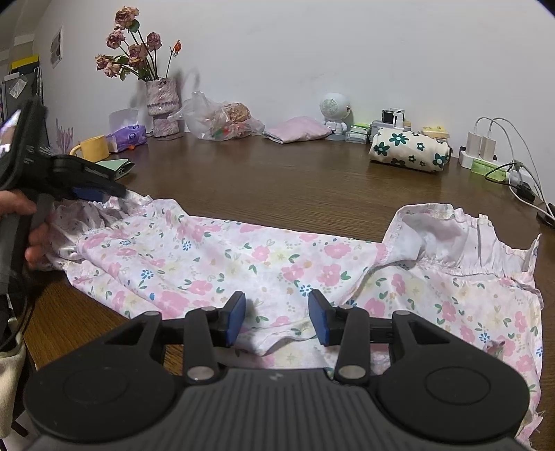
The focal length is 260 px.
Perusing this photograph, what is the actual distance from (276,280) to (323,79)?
67.2 centimetres

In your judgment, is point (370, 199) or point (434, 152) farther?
point (434, 152)

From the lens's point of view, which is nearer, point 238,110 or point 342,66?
point 342,66

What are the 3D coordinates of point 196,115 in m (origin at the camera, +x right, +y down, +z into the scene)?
(-0.243, -0.355, 0.682)

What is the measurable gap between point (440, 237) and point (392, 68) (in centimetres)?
60.0

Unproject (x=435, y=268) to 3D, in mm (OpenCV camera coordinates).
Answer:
(118, 24, 170)

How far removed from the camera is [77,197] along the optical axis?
0.226m

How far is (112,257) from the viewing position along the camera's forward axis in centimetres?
18.9

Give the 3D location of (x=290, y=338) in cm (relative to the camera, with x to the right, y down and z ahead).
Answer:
(0.6, 5.1, 12.3)

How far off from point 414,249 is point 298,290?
0.275 feet

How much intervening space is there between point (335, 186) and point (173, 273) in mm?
248

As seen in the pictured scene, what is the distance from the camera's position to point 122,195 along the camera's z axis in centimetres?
25.6

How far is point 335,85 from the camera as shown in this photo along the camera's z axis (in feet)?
2.065

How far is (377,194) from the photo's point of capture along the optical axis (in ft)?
1.082

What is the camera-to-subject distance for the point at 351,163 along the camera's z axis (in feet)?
1.470

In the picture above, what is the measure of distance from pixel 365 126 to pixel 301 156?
252 millimetres

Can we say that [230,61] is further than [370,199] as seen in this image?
Yes

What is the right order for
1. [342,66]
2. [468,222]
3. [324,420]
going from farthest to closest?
[342,66] > [468,222] > [324,420]

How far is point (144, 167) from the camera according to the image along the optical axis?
499 mm

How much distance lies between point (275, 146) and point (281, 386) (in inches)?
22.89

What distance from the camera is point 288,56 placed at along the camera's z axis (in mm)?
641

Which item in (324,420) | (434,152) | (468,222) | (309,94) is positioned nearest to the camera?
(324,420)

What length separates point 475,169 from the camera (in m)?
0.441
